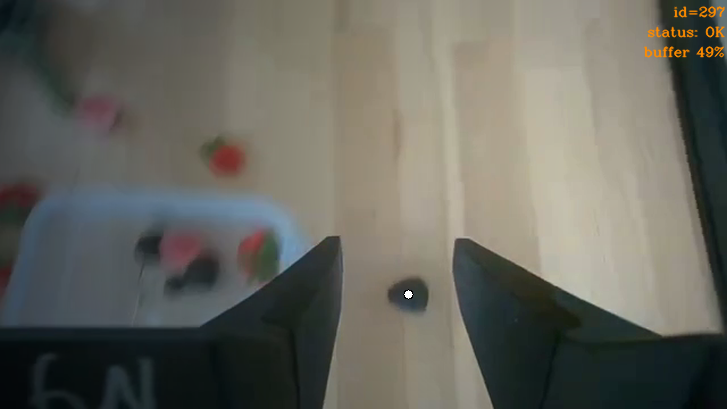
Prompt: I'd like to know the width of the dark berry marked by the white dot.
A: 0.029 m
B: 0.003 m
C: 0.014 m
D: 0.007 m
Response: A: 0.029 m

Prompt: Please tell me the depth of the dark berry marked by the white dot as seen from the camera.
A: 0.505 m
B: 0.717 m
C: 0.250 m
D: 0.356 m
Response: C: 0.250 m

